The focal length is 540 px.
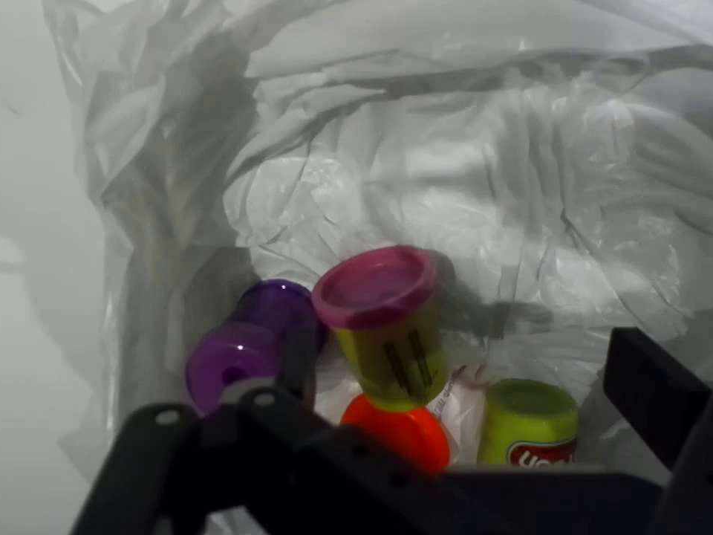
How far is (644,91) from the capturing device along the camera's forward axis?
0.619 feet

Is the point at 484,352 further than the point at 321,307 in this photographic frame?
Yes

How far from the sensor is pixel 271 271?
251 mm

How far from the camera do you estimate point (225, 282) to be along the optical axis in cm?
25.5

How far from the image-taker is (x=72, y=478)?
13.38 inches

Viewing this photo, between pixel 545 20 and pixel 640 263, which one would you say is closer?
pixel 545 20

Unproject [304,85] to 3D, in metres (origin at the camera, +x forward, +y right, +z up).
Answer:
(0.190, -0.018, 0.063)

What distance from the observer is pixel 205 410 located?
0.215m

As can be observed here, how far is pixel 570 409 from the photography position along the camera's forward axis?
224 mm

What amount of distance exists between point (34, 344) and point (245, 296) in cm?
13.8

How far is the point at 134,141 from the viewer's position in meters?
0.180

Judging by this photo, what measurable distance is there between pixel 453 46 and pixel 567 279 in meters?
0.114

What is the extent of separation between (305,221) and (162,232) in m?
0.061

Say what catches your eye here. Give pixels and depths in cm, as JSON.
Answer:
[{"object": "tilted pink-lidded tub", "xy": [395, 334], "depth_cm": 19.8}, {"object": "orange lid", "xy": [413, 438], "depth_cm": 24.1}, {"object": "green tub", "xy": [529, 423], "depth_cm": 21.7}, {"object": "purple shaker", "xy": [228, 348], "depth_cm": 20.5}]

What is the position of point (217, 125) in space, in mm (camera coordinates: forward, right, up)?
(216, -55, 56)

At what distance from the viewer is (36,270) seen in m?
0.282

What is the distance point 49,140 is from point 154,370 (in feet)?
0.415
